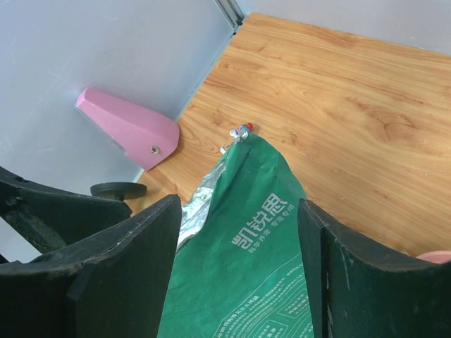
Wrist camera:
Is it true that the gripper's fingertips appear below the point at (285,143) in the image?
yes
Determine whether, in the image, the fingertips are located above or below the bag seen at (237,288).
above
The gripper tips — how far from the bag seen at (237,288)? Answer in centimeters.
7.7
